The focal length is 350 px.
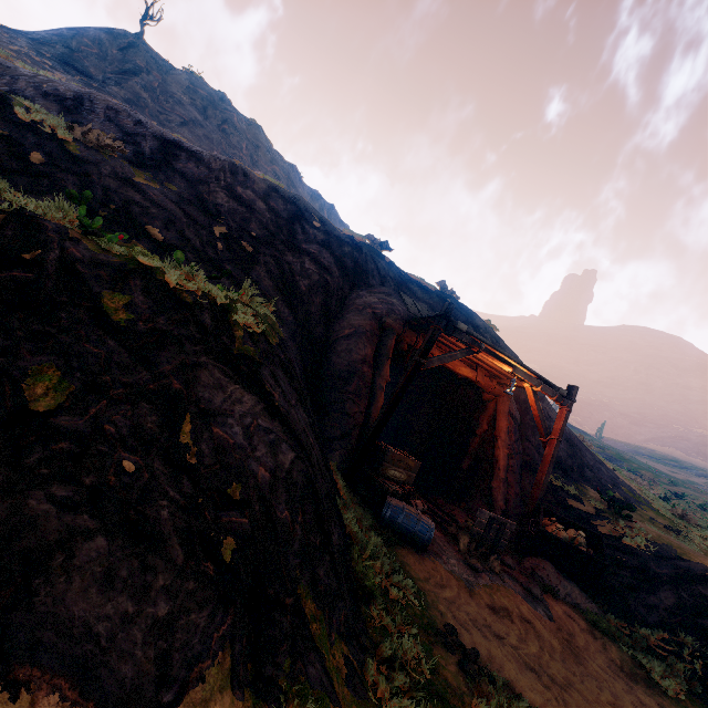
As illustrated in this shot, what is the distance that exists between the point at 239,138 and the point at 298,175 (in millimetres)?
8430

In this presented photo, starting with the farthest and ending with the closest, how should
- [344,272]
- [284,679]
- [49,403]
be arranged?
[344,272] > [49,403] > [284,679]

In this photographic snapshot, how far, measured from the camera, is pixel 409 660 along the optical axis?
12.0 ft

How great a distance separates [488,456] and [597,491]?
3.54m

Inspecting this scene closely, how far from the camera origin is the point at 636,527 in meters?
10.0

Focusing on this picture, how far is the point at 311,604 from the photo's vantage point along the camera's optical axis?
116 inches

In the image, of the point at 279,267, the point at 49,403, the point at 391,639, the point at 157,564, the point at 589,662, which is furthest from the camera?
the point at 279,267

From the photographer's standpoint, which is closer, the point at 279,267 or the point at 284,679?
the point at 284,679

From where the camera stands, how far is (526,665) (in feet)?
15.9

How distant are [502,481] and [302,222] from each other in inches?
416

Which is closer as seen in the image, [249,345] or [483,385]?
[249,345]

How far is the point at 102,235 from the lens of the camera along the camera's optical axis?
459cm

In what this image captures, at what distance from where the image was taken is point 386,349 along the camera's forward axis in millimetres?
10031

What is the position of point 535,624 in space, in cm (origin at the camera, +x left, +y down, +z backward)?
(-311, 463, -606)

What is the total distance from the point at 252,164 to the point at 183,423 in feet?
116

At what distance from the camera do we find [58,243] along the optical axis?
379cm

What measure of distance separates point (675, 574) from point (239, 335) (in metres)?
11.2

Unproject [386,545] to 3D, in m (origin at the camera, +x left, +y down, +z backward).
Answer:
(-0.56, 3.30, -6.09)

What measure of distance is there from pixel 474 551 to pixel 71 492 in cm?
723

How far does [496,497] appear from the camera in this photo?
34.0 feet

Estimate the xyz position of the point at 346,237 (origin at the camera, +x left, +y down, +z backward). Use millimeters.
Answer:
(255, -4134, -12539)

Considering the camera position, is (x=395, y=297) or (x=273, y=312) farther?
(x=395, y=297)

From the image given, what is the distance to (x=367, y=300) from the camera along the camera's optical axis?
10820 millimetres
